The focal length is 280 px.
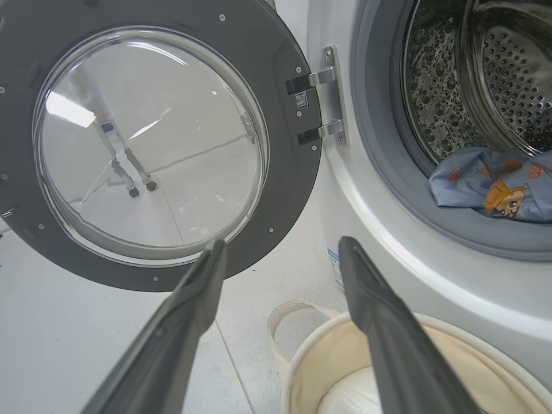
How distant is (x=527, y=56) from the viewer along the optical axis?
1.485ft

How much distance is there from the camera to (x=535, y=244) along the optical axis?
252 millimetres

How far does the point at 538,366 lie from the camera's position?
0.881ft

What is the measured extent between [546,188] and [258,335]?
0.591m

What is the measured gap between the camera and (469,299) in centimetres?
33.2

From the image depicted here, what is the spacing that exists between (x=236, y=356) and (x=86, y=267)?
372mm

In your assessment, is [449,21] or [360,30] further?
[449,21]

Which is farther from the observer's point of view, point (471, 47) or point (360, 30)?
point (471, 47)

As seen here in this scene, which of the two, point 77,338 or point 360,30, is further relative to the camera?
point 77,338

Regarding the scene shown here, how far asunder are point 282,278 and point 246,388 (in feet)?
1.023

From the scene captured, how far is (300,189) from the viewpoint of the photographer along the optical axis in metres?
0.452

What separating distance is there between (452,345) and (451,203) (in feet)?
0.568

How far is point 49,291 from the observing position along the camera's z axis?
39.43 inches

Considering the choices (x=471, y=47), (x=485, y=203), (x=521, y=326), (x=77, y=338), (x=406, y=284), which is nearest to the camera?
(x=521, y=326)

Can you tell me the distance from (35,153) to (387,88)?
1.494 feet

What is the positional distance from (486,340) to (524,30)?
49.1 centimetres

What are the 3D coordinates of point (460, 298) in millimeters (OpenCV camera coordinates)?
(227, 113, 340)

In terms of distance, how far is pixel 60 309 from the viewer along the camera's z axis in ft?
2.948

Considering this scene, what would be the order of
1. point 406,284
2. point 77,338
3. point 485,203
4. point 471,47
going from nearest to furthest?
point 485,203, point 406,284, point 471,47, point 77,338

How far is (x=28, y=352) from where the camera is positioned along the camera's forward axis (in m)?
0.756

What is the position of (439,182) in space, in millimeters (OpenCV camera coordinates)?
(219, -33, 373)

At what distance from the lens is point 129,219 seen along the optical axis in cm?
41.0

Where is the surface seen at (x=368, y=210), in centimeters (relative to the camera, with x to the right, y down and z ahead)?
(14.9, 0.5, 45.5)
